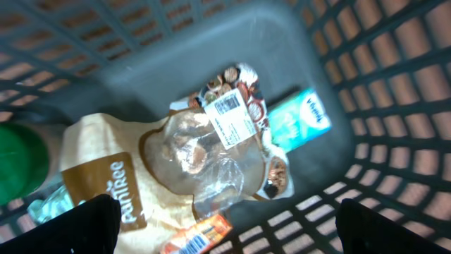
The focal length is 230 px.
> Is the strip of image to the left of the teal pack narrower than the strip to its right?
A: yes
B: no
B
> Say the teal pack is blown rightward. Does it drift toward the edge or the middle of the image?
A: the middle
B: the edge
B
